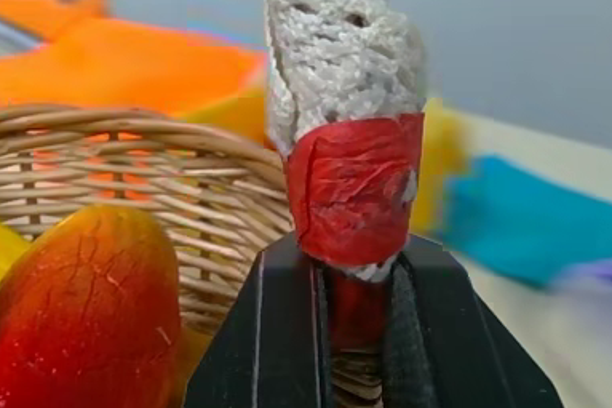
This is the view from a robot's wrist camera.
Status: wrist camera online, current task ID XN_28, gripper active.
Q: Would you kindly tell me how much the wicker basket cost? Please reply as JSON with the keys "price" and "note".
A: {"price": null, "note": "The price of the basket can't be told from the photo."}
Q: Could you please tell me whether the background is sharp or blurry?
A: The background is blurry, with the colourful items there looking soft and smeared.
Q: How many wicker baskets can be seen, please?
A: There is one wicker basket in view.
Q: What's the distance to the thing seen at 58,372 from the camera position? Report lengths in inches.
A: 4.7 inches
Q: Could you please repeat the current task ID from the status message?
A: The current task ID is XN_28.
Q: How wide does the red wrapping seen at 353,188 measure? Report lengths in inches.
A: 0.6 inches
